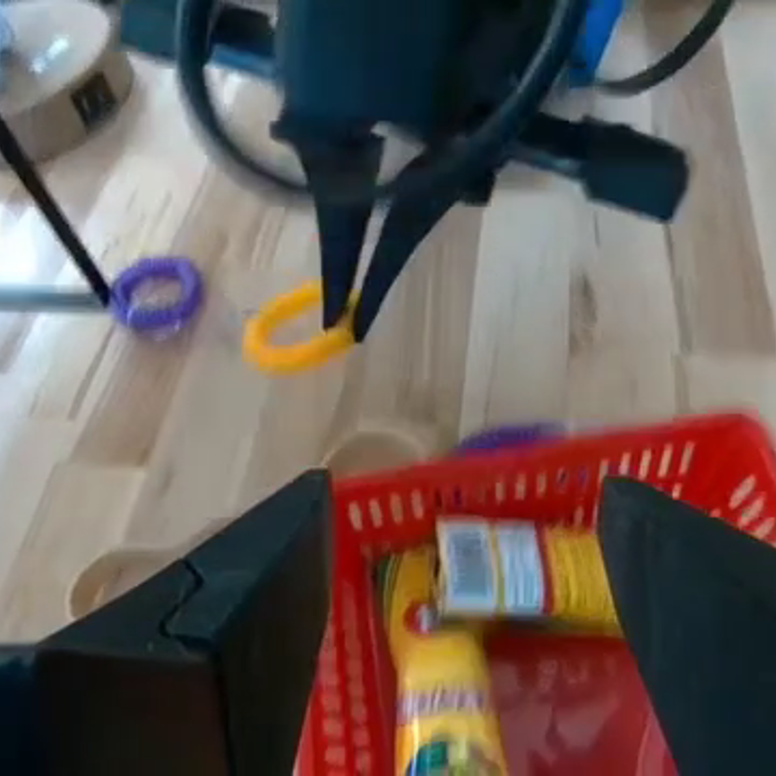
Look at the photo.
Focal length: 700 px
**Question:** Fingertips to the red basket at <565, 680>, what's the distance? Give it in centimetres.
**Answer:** 15.2 centimetres

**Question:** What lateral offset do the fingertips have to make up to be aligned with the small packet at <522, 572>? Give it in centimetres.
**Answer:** right by 2.7 centimetres

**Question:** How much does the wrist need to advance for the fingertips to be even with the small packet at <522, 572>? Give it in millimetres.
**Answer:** 89 millimetres

